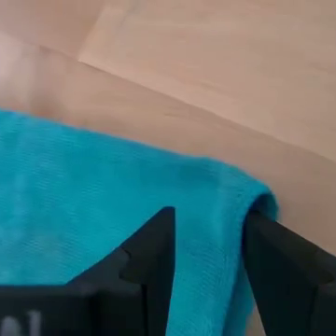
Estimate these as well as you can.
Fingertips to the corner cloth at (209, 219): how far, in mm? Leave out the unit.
19

